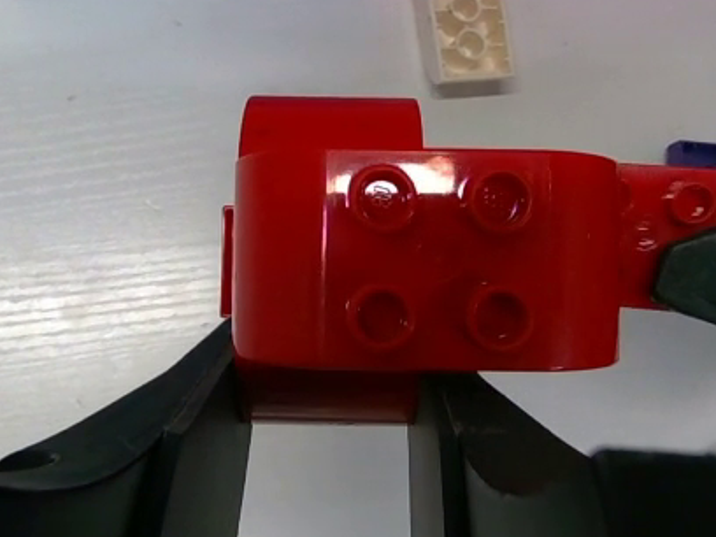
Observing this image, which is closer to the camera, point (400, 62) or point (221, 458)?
point (221, 458)

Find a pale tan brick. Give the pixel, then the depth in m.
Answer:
(465, 25), 0.282 m

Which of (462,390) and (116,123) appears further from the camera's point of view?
(116,123)

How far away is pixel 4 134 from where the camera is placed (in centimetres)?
26.4

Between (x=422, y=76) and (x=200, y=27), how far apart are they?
0.313ft

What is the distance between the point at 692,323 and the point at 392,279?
26.1 centimetres

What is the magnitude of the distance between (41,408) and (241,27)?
171mm

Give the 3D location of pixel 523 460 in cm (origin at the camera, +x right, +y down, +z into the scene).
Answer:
(1.8, 2.1, 7.6)

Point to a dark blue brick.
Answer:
(702, 157)

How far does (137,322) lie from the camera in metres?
0.27

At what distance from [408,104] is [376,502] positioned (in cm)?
19.7

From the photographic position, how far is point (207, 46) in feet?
0.93

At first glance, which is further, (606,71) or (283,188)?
(606,71)

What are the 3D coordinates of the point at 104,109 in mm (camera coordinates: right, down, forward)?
(-101, -63, 272)

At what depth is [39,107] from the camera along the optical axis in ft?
0.88

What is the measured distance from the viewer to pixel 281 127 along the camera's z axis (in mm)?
120

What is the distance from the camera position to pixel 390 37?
0.30 metres

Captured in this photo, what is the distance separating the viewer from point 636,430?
30.2 cm

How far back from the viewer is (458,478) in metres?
0.07
